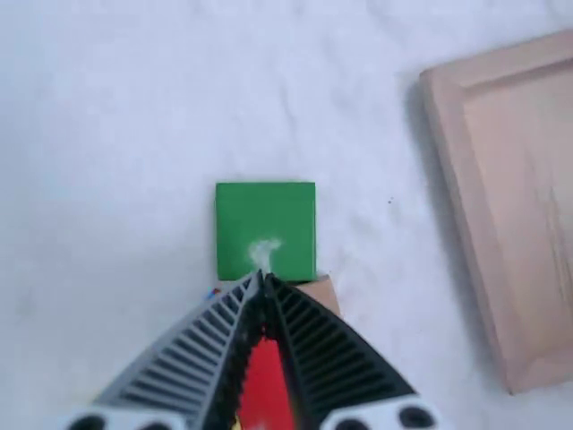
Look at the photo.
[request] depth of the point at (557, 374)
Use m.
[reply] 0.145 m, roughly.
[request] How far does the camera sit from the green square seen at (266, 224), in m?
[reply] That's 0.142 m.
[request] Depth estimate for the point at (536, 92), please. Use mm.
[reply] Somewhere near 144 mm.
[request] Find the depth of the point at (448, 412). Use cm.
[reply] Roughly 15.2 cm.
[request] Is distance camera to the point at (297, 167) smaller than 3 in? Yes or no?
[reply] no
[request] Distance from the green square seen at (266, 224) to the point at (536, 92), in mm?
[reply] It comes to 106 mm.
